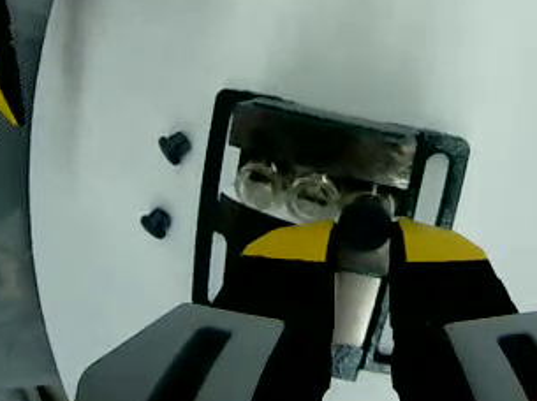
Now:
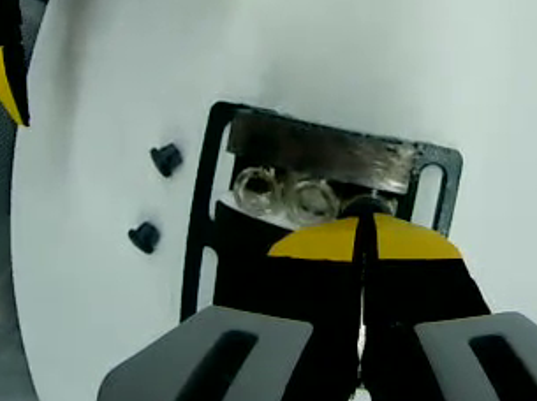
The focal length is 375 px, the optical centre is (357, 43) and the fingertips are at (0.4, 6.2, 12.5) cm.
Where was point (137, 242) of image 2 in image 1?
[149, 228]
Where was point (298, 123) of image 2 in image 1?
[299, 116]
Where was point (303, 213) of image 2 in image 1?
[304, 208]
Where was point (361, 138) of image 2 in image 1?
[363, 131]
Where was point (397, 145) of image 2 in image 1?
[399, 138]
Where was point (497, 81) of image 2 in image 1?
[504, 69]
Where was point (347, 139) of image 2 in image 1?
[349, 133]
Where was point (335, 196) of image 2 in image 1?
[336, 191]
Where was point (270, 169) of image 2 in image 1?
[271, 164]
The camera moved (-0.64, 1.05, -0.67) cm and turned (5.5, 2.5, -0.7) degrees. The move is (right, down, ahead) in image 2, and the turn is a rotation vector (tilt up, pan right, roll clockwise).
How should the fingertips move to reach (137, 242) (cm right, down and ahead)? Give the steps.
In image 1: (149, 228)
Lens distortion: too large to triangulate
Depth by eye ≈ 16.4 cm
Right of the camera ≈ -12.5 cm
Down from the camera ≈ 11.4 cm
Offset = (right, down, depth) − fingertips = (-12.5, 11.4, 16.4) − (0.4, 6.2, 12.5) = (-12.9, 5.2, 3.9) cm
Between the fingers? no
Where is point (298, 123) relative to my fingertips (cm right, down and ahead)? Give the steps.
In image 1: (299, 116)
Lens distortion: small
With the camera's turn undone = (299, 116) rotated by (-5.5, -2.5, 0.7) degrees = (279, 154)
Disparity in y = 154 − 123 = 31 px
Pixels from centre = 154 − 43 = 111 px
Depth = (focal length × move down − pixels from centre × move ahead) ÷ disparity = (375 × 1.05 − 111 × (-0.67)) ÷ 31 = (393.75 − (-74.37)) ÷ 31 = 468.12 ÷ 31 = 15.1 cm
Right of the camera ≈ -2.4 cm
Down from the camera ≈ 3.4 cm
Offset = (right, down, depth) − fingertips = (-2.4, 3.4, 15.1) − (0.4, 6.2, 12.5) = (-2.8, -2.8, 2.6) cm
Between the fingers? no
